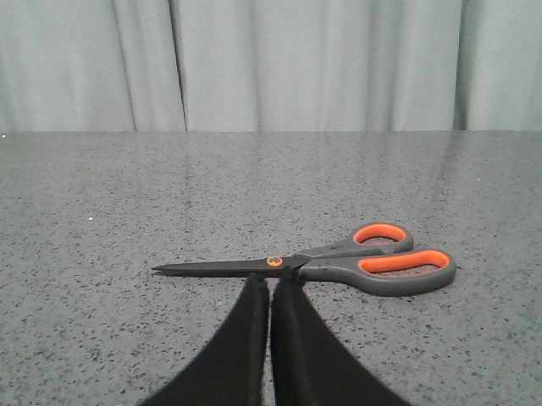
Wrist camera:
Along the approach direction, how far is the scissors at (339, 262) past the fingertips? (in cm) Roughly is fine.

15 centimeters

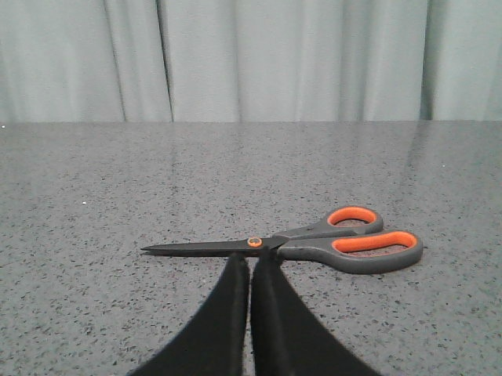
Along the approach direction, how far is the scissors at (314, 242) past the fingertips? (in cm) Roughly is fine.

15 centimeters

